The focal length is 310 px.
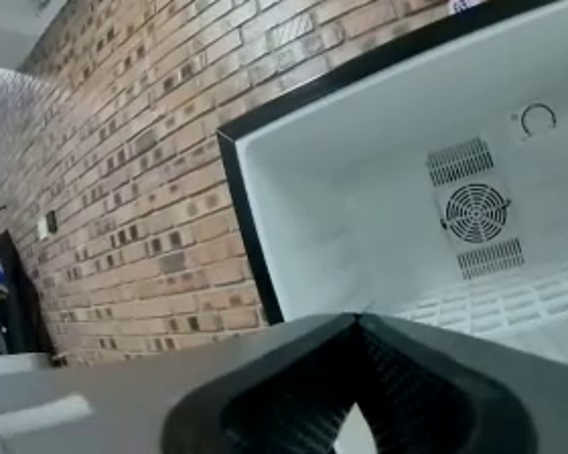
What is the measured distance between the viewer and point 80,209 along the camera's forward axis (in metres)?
1.162

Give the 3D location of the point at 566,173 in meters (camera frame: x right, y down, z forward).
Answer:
(0.356, -0.055, 0.281)

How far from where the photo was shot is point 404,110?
0.897ft

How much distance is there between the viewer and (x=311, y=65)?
596 millimetres

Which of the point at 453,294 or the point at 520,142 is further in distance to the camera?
the point at 453,294

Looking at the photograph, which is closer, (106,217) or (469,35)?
(469,35)

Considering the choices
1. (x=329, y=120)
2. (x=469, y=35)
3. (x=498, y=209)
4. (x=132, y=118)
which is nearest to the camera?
(x=469, y=35)

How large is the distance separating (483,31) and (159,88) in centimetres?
89.8

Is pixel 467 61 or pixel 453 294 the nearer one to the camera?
pixel 467 61

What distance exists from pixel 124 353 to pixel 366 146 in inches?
47.16

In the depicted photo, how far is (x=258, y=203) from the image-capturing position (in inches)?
11.58

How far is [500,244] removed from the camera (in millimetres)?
346

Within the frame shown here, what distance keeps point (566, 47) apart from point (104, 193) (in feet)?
4.088

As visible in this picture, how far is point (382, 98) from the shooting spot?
0.239 meters

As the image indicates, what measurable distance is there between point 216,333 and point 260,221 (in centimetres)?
65.6

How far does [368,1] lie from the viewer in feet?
1.668

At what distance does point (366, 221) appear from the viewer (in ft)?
1.458

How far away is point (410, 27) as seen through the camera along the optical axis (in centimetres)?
47.6

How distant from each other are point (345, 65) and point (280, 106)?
0.069 m

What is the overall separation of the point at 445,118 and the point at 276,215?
0.777 ft

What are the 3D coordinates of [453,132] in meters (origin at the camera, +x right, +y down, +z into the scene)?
(0.226, -0.123, 0.355)

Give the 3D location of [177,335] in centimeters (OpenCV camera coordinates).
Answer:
(-32.6, 33.0, 94.4)

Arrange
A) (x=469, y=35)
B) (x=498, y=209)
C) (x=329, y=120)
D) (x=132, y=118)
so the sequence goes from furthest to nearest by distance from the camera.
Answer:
1. (x=132, y=118)
2. (x=498, y=209)
3. (x=329, y=120)
4. (x=469, y=35)
